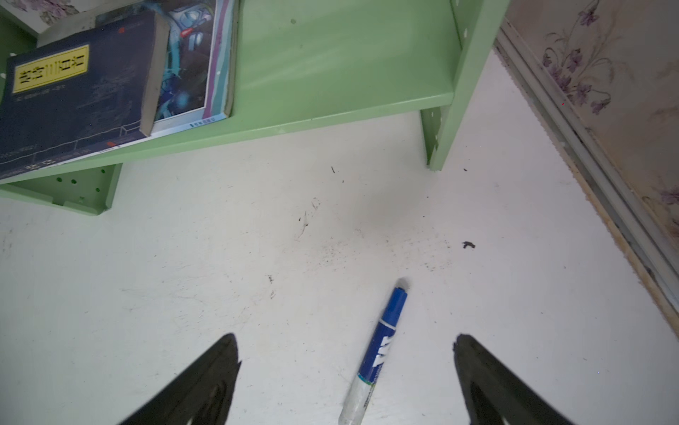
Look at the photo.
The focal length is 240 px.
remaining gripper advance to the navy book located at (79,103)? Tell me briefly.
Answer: 182 mm along the approach axis.
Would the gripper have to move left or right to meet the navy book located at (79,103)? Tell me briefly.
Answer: Left, no doubt.
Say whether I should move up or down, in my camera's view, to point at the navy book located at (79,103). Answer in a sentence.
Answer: Head up to aim at the navy book located at (79,103).
